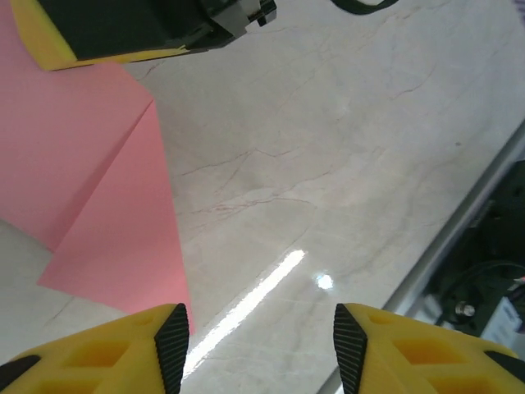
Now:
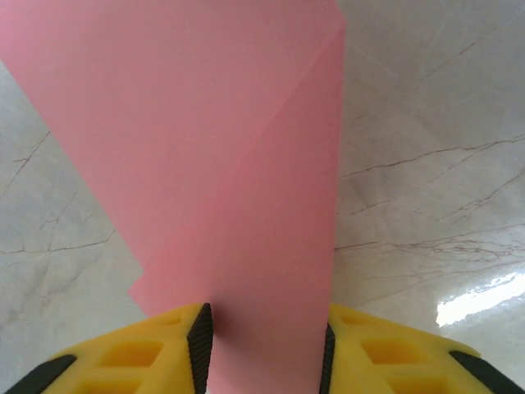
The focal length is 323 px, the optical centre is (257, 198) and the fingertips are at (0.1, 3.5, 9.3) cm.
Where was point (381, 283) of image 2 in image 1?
[188, 232]
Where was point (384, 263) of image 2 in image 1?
[187, 222]
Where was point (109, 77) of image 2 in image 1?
out of view
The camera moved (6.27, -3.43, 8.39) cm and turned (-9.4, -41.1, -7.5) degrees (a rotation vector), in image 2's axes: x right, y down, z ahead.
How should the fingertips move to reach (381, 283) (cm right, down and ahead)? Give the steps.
Same point in image 1: (188, 232)
Lens distortion: small
Without the rotation = (188, 232) rotated by (9.4, 41.1, 7.5) degrees = (435, 184)
Shift in y = 184 − 283 = -99 px
Pixels from centre = 184 − 198 = -14 px
Depth = (focal length × move down − pixels from centre × move ahead) / shift = (323 × (-3.43) − (-14) × 8.39) / (-99) = (-1107.89 − (-117.46)) / (-99) = -990.43 / (-99) = 10.0 cm
Right of the camera = (x − centre x) × depth / focal length = (381 − 257) × 10.0 / 323 = 3.8 cm
Down from the camera = (y − centre y) × depth / focal length = (283 − 198) × 10.0 / 323 = 2.6 cm
Offset = (right, down, depth) − fingertips = (3.8, 2.6, 10.0) − (0.1, 3.5, 9.3) = (3.7, -0.9, 0.7) cm
Between the fingers? maybe
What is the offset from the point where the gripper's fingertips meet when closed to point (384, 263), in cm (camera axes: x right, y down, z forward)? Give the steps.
Same point in image 1: (187, 222)
Lens distortion: small
Without the rotation = (187, 222) rotated by (9.4, 41.1, 7.5) degrees = (436, 173)
Shift in y = 173 − 263 = -90 px
Pixels from centre = 173 − 198 = -25 px
Depth = (focal length × move down − pixels from centre × move ahead) / shift = (323 × (-3.43) − (-25) × 8.39) / (-90) = (-1107.89 − (-209.75)) / (-90) = -898.14 / (-90) = 10.0 cm
Right of the camera = (x − centre x) × depth / focal length = (384 − 257) × 10.0 / 323 = 3.9 cm
Down from the camera = (y − centre y) × depth / focal length = (263 − 198) × 10.0 / 323 = 2.0 cm
Offset = (right, down, depth) − fingertips = (3.9, 2.0, 10.0) − (0.1, 3.5, 9.3) = (3.8, -1.5, 0.7) cm
Between the fingers? maybe
